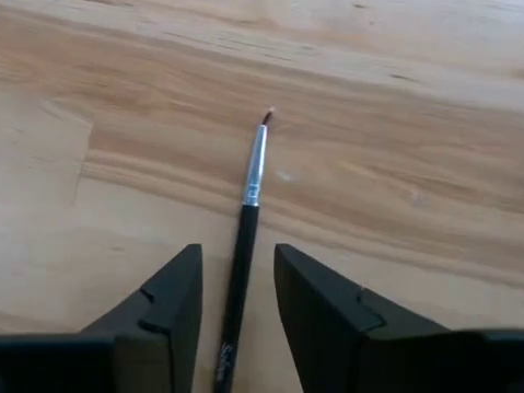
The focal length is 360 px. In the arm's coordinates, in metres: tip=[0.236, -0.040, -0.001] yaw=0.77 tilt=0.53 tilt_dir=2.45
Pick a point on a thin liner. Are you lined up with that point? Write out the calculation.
Thin liner: pixel (244, 228)
Spot straight below the gripper: (243, 257)
Offset right in the picture ≈ 0.000 m
Offset up in the picture ≈ 0.010 m
Picture right, in the arm's axes = (cos(yaw), sin(yaw)) = (cos(0.77), sin(0.77)) = (0.718, 0.696)
Picture up, in the arm's axes = (-sin(yaw), cos(yaw)) = (-0.696, 0.718)
Move = offset right * picture right + offset up * picture up = 0.000 * (0.718, 0.696) + 0.010 * (-0.696, 0.718) = (-0.007, 0.007) m
Target = tip + move = (0.236, -0.040) + (-0.007, 0.007) = (0.229, -0.033) m
Length of the move = sqrt((-0.007)^2 + 0.007^2) = 0.010 m
Lined up (within 0.02 m)? 0.010 < 0.02, so yes
